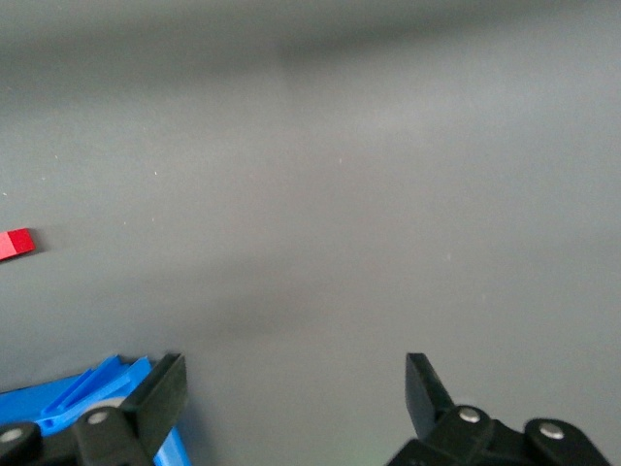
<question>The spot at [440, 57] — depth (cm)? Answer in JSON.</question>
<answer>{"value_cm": 50.8}</answer>
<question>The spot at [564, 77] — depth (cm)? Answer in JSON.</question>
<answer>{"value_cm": 51.2}</answer>
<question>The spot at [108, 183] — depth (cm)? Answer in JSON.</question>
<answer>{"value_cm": 54.7}</answer>
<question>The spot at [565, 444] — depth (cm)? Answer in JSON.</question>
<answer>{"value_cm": 9.0}</answer>
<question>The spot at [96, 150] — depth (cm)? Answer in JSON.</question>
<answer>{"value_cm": 53.7}</answer>
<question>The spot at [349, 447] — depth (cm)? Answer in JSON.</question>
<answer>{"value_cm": 63.9}</answer>
